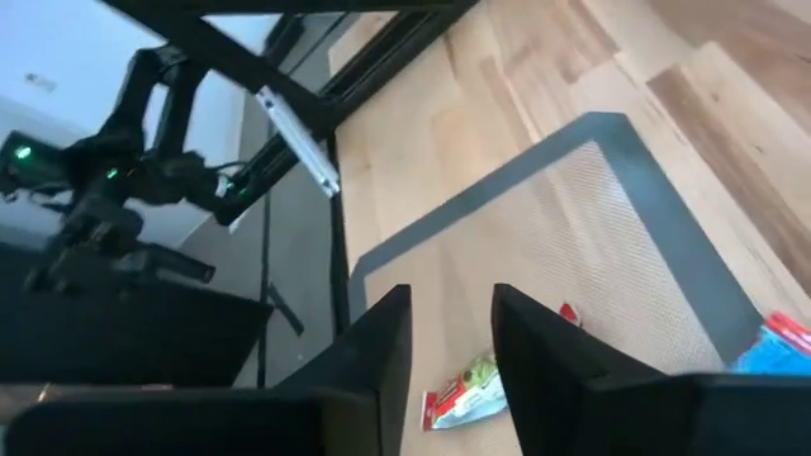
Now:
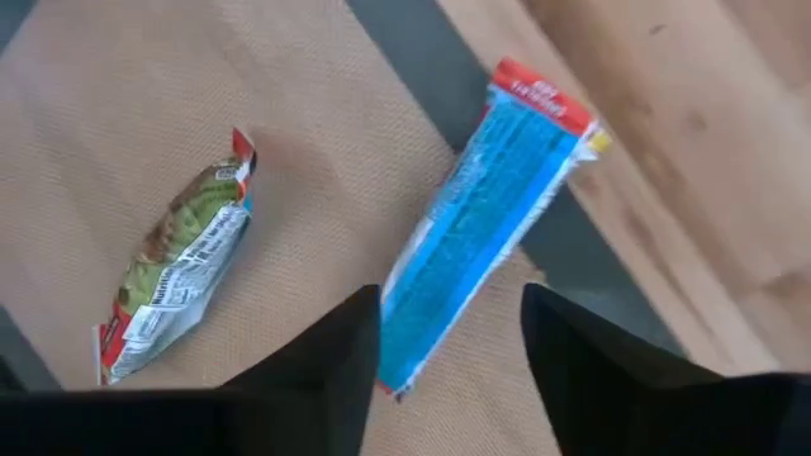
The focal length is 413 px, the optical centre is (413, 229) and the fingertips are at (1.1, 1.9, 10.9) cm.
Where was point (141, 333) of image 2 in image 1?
[464, 404]
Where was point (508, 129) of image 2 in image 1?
[774, 358]
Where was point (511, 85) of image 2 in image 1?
[782, 331]
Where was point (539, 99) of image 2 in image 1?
[804, 345]
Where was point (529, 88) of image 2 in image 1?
[796, 336]
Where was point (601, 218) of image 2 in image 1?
out of view
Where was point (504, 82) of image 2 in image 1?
[776, 328]
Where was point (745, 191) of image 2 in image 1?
out of view
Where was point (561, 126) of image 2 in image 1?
out of view
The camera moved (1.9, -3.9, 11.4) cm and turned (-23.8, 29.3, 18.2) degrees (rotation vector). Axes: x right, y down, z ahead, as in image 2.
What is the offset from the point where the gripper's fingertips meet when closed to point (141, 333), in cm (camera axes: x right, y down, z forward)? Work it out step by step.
In image 1: (464, 404)
Lens distortion: small
With the camera's turn undone = (464, 404) rotated by (23.8, -29.3, -18.2) degrees = (274, 236)
Disparity in x = 274 - 141 = 133 px
Pixels from centre = 274 - 413 = -139 px
Depth = (focal length · move right - pixels from centre · move ahead) / disparity = (413 · 1.9 - (-139) · 11.4) / 133 = (784.7 - (-1584.6)) / 133 = 2369.3 / 133 = 17.8 cm
Right of the camera = (x - centre x) · depth / focal length = (141 - 413) · 17.8 / 413 = -11.7 cm
Down from the camera = (y - centre y) · depth / focal length = (333 - 229) · 17.8 / 413 = 4.5 cm
Offset = (right, down, depth) - fingertips = (-11.7, 4.5, 17.8) - (1.1, 1.9, 10.9) = (-12.8, 2.6, 6.9) cm
Is that point where the fingertips would close? no
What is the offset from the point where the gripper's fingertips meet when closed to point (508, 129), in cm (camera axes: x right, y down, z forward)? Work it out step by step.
In image 1: (774, 358)
Lens distortion: small
With the camera's turn undone = (774, 358) rotated by (23.8, -29.3, -18.2) degrees = (494, 110)
Disparity in y = 110 - 129 = -19 px
Pixels from centre = 110 - 229 = -119 px
Depth = (focal length · move down - pixels from centre · move ahead) / disparity = (413 · (-3.9) - (-119) · 11.4) / (-19) = (-1610.7 - (-1356.6)) / (-19) = -254.1 / (-19) = 13.4 cm
Right of the camera = (x - centre x) · depth / focal length = (508 - 413) · 13.4 / 413 = 3.1 cm
Down from the camera = (y - centre y) · depth / focal length = (129 - 229) · 13.4 / 413 = -3.2 cm
Offset = (right, down, depth) - fingertips = (3.1, -3.2, 13.4) - (1.1, 1.9, 10.9) = (2.0, -5.1, 2.5) cm
Is that point where the fingertips would close? no
